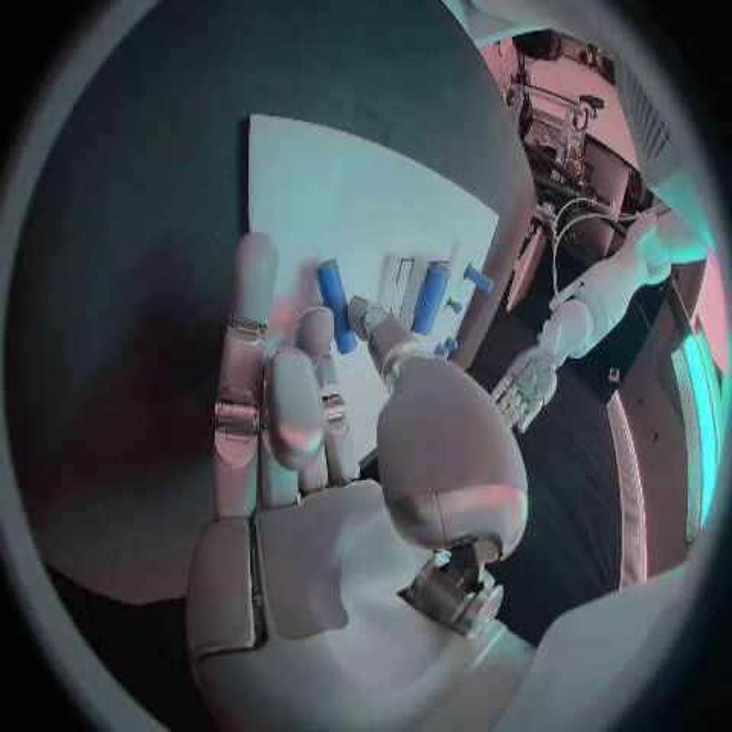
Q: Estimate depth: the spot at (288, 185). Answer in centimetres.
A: Maybe 9.0 centimetres.
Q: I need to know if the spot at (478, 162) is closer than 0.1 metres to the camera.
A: No.
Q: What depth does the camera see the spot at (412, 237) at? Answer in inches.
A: Approximately 6.8 inches.
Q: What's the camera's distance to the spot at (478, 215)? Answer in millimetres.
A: Around 233 millimetres.
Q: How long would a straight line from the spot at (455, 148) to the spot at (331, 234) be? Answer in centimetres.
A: Roughly 15.5 centimetres.
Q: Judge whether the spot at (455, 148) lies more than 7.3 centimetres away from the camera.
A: Yes.
